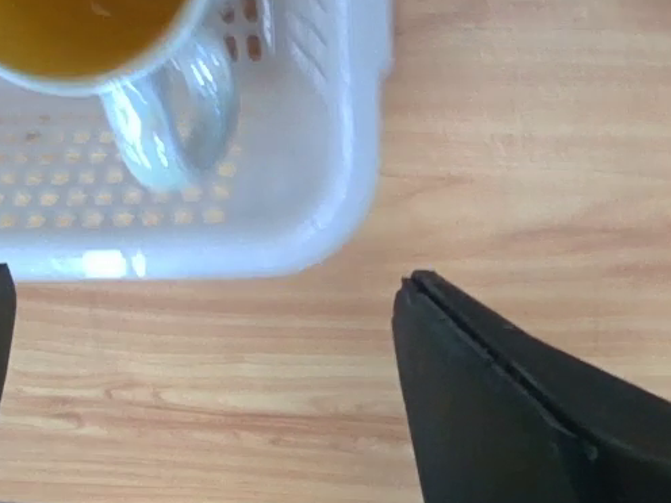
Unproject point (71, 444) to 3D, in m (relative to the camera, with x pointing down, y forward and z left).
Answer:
(0.098, 0.437, 0.135)

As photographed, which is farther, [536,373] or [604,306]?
[604,306]

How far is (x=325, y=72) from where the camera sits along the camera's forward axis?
259 millimetres

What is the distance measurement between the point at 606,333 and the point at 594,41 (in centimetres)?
12.5

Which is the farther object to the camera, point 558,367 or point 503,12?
point 503,12

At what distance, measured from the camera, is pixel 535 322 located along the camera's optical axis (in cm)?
39.2

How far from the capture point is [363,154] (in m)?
0.255

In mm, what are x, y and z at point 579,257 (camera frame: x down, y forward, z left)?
(2, 378, -98)

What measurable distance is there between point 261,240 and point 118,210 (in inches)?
2.17

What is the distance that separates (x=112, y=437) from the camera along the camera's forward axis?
0.433 m

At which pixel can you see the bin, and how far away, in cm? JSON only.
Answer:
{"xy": [334, 6], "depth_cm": 24.0}

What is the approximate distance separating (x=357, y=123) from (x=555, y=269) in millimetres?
162

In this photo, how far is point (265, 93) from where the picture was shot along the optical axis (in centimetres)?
33.2

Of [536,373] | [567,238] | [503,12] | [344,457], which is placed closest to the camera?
[536,373]

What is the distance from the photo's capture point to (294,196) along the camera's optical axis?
10.44 inches

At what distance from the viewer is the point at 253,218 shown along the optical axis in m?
0.269

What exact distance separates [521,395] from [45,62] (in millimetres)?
179

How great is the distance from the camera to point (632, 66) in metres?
0.346
